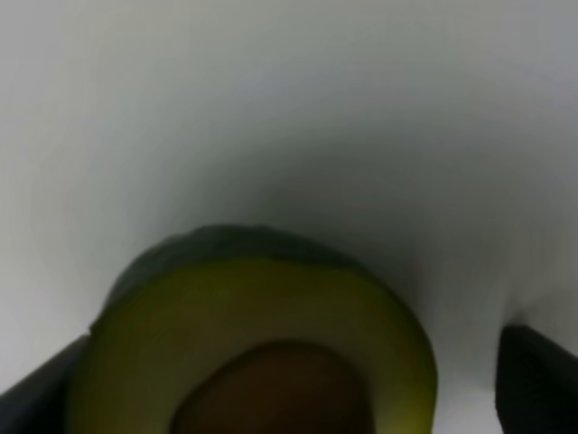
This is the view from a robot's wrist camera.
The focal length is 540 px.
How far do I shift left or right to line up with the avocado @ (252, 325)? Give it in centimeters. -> 1.1 to the left
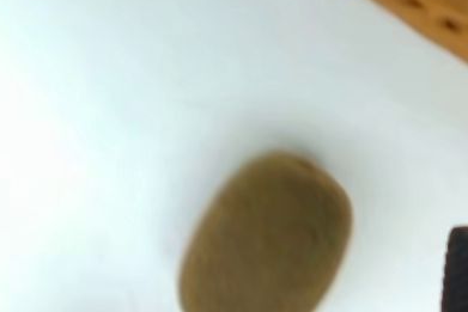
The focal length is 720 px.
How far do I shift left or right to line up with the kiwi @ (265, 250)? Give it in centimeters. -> 3.6 to the right
